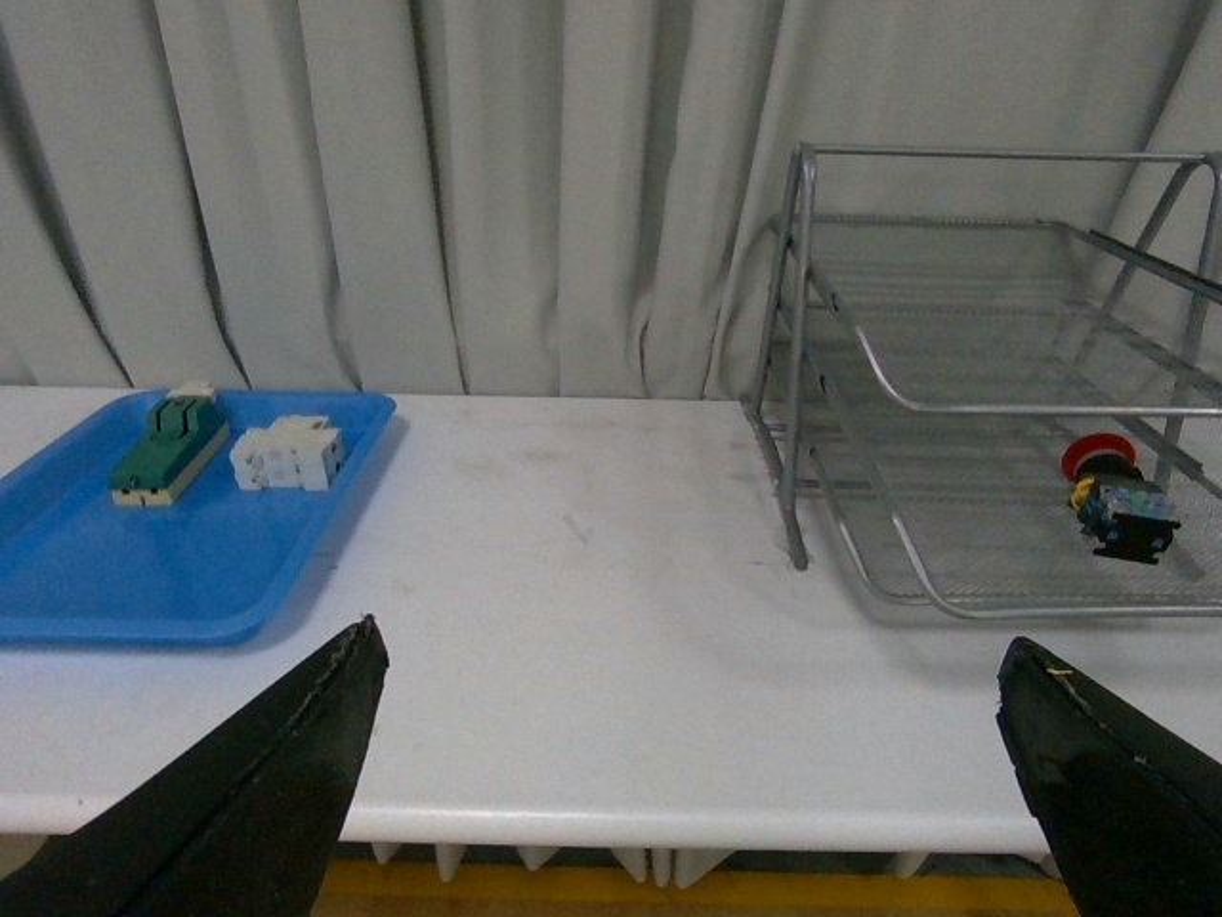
> Does the white terminal block near <289, 457> stretch wider than 3 centimetres?
yes
> What depth would a depth sensor at the camera report for the white terminal block near <289, 457>?
58.8 centimetres
> Could you tell me how long the green-and-cream switch block near <163, 449> is in the real world?
11.7 centimetres
